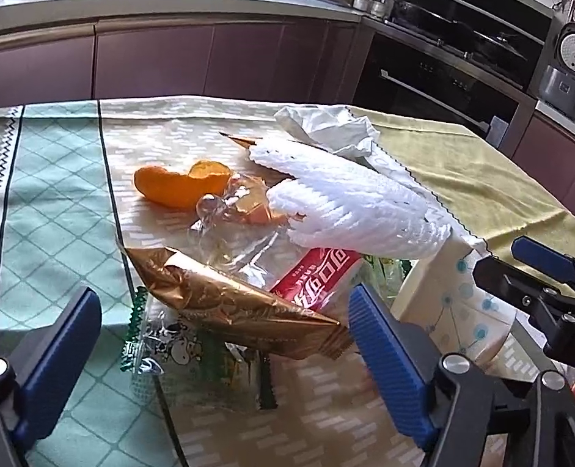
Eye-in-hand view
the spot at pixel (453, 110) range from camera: 61.0 in
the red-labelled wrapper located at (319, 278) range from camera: 8.1 in
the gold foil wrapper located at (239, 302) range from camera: 5.5 in
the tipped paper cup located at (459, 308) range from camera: 8.9 in
